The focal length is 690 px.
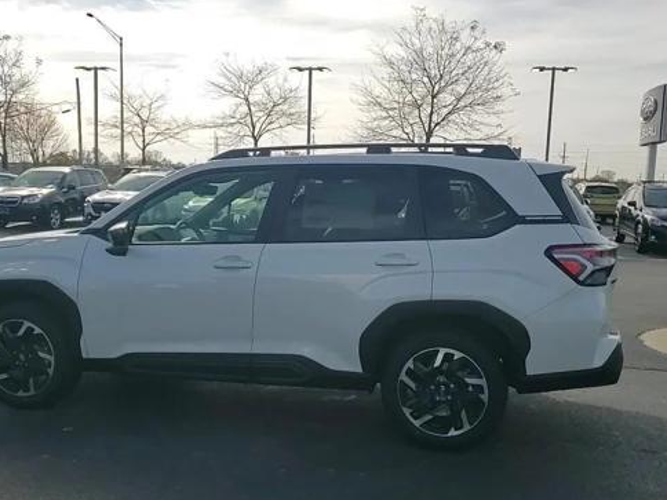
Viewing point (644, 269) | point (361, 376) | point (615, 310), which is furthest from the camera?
point (644, 269)

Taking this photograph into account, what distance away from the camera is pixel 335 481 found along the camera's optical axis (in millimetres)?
3830

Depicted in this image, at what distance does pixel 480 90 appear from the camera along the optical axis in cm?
3033

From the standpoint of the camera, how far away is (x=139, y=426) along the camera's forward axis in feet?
15.0

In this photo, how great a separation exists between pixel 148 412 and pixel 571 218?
312 centimetres

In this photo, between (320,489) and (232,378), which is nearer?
(320,489)

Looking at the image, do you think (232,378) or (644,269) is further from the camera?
(644,269)

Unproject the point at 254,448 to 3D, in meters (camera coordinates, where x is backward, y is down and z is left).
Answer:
(-4.25, 1.23, 0.49)

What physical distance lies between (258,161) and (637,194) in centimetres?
1630

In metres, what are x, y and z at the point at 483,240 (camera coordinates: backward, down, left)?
(-4.16, -0.06, -0.90)

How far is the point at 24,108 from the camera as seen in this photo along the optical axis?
4103 cm

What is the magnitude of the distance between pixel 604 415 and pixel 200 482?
9.68 ft

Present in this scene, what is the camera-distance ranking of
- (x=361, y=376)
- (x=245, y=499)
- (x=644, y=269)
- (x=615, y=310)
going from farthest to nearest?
(x=644, y=269)
(x=615, y=310)
(x=361, y=376)
(x=245, y=499)

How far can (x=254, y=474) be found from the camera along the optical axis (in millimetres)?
3887

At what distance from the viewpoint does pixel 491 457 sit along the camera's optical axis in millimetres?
4180

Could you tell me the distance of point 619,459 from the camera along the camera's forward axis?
4219mm

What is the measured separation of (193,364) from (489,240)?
6.57 ft

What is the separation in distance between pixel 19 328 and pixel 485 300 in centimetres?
311

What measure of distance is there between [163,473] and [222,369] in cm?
75

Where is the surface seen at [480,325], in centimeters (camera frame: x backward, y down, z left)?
(-420, 46, -89)

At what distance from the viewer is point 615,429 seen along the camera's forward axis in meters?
4.72

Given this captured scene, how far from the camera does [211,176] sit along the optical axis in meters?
4.63
